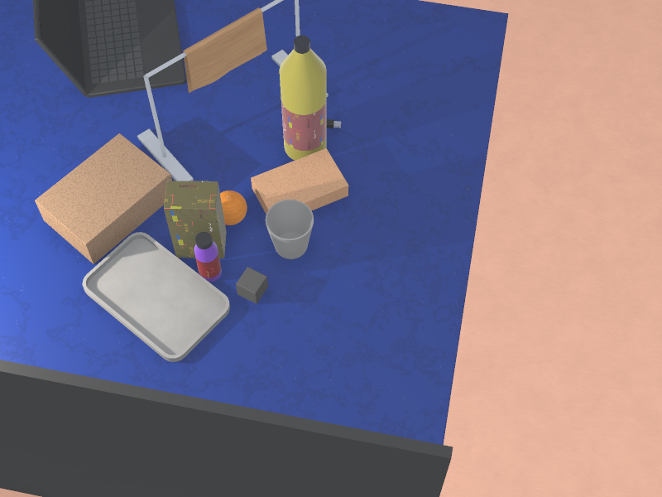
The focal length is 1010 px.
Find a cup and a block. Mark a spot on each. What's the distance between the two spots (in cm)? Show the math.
Cup: at (290, 226), depth ≈ 195.6 cm
Block: at (251, 285), depth ≈ 186.2 cm
Gap in the image plane ≈ 12.9 cm
Depth gap = 195.6 − 186.2 = 9.4 cm
Total distance = √(gap in the image plane² + depth gap²) = √(12.9² + 9.4²) = 16.0 cm
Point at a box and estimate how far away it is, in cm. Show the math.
Pixel: (194, 214)
Opposite edges: (166, 219), (223, 219)
Span in the image = 223 − 166 = 57 px
Physical span ≈ 10.6 cm
Distance from the camera = focal length × physical span / span in the image = 1010 × 10.6 / 57 = 187.8 cm
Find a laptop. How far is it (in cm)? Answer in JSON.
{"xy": [111, 43], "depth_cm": 220.5}
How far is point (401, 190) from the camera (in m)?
2.022
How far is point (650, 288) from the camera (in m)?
2.648
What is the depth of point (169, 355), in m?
1.818
